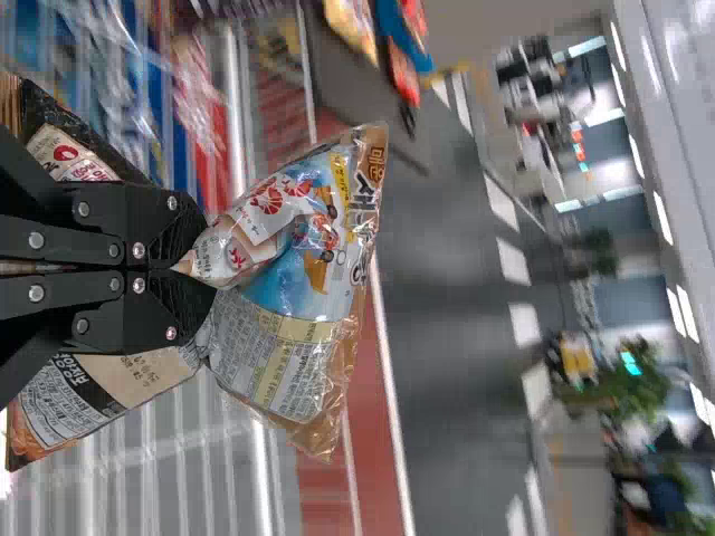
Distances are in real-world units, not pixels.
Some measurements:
The estimated distance from point x=211, y=111 to point x=191, y=220 is 13 inches.
Between point x=191, y=220 and point x=110, y=246, the more distant from the lens is point x=191, y=220.
Given point x=229, y=198 and point x=664, y=68, the farther one from the lens is point x=229, y=198.
From the viewpoint of this photo, point x=134, y=49 is 16 inches away.
Point x=211, y=111 is more remote from the camera than point x=186, y=214 by 11 inches.
